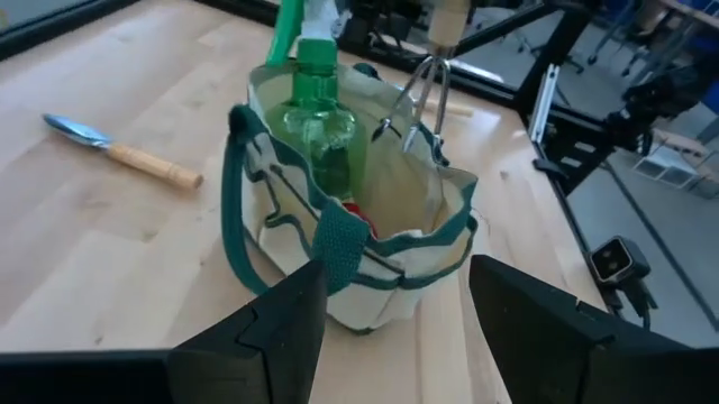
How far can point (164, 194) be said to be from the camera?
334 millimetres

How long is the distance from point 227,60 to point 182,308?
0.415 meters

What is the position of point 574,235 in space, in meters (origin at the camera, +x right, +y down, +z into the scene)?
(0.285, 0.039, 0.484)

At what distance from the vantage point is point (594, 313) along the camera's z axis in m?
0.068

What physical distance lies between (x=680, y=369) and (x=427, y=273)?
0.172 meters

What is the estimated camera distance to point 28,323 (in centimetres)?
23.0

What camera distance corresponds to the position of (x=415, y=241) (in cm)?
19.3

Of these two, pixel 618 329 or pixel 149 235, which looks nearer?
pixel 618 329

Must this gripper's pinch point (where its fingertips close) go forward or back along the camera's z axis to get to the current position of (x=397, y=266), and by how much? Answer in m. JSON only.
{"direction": "forward", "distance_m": 0.094}

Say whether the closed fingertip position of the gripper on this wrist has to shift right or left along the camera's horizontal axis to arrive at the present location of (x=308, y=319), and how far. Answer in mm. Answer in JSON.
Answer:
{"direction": "left", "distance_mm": 22}

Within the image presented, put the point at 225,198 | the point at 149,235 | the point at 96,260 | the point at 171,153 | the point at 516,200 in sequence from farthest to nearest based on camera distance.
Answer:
the point at 516,200
the point at 171,153
the point at 149,235
the point at 96,260
the point at 225,198

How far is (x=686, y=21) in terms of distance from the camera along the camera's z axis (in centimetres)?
379.7

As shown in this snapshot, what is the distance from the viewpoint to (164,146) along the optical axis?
378 millimetres

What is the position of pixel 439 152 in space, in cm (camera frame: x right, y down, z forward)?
(5.6, -3.8, 26.1)

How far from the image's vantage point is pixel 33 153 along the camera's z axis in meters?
0.324

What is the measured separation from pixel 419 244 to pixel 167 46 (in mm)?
520

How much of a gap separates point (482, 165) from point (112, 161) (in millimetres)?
464

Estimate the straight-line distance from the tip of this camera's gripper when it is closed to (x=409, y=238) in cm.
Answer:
8.2

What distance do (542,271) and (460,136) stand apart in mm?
263

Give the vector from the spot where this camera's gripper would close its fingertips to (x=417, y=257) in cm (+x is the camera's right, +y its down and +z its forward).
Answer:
(2.1, 1.0, 9.3)

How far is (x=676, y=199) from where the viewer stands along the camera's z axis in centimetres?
285.1

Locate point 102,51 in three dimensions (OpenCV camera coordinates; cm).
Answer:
(-33.7, -20.2, 46.8)

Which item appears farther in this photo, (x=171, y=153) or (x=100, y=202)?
(x=171, y=153)

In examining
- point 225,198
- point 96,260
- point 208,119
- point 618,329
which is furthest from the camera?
point 208,119

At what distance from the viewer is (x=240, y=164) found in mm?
227

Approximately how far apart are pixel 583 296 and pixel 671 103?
530 millimetres

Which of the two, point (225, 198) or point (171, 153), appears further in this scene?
point (171, 153)
